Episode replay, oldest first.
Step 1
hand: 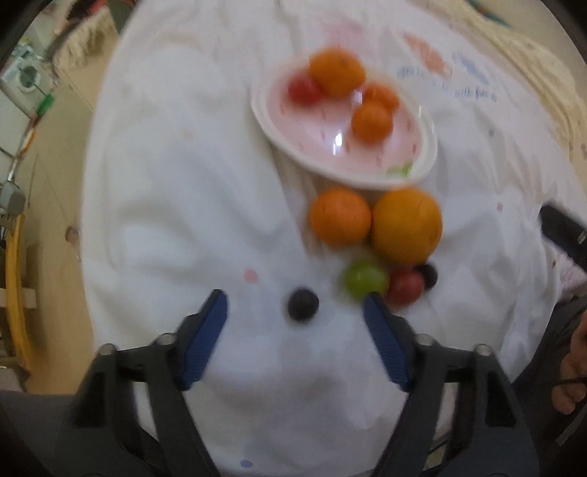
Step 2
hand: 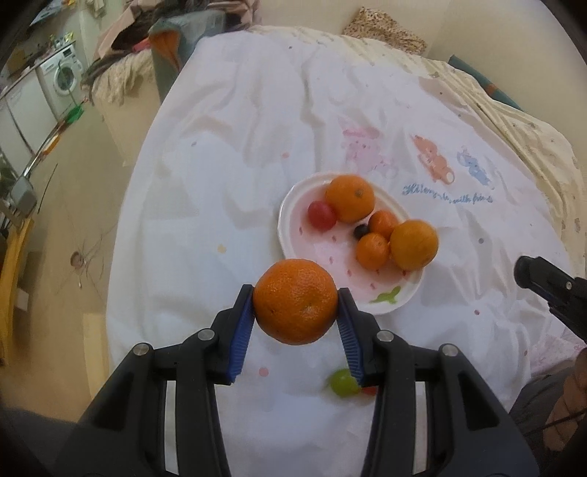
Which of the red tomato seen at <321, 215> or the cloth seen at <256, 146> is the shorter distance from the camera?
red tomato
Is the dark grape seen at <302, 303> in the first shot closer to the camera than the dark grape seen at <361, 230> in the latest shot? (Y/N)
Y.
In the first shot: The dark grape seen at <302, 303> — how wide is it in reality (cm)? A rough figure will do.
2
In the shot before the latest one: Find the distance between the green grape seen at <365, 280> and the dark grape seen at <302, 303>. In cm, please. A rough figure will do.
5
